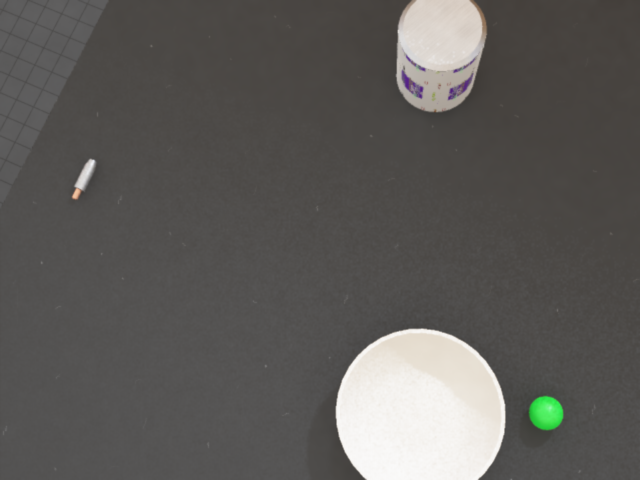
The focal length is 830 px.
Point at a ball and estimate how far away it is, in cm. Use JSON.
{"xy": [546, 413], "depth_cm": 71.1}
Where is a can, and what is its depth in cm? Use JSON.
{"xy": [439, 52], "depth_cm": 69.3}
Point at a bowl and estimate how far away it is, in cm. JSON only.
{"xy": [420, 409], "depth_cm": 74.3}
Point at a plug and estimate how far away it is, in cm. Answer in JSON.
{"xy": [84, 178], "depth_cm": 80.3}
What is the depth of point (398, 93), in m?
0.804
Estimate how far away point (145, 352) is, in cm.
77.7
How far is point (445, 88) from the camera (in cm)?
73.4
